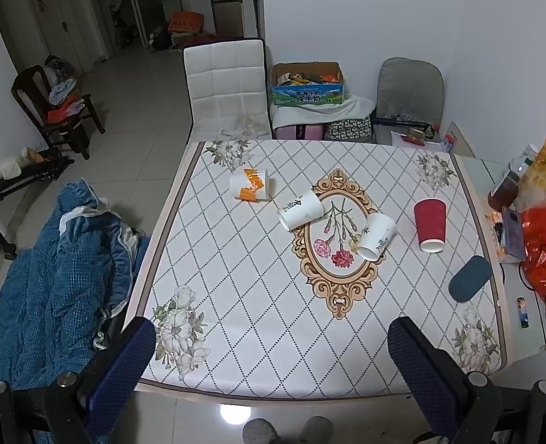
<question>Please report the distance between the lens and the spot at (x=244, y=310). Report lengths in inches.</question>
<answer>22.4</answer>
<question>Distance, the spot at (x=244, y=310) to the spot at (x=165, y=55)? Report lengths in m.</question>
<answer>4.150</answer>
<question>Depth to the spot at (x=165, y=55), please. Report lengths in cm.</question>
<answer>341.4</answer>
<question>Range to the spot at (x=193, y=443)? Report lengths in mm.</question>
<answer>924</answer>
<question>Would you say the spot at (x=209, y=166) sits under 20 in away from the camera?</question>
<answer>nope</answer>
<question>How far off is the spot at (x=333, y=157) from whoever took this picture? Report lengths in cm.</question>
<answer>82.7</answer>
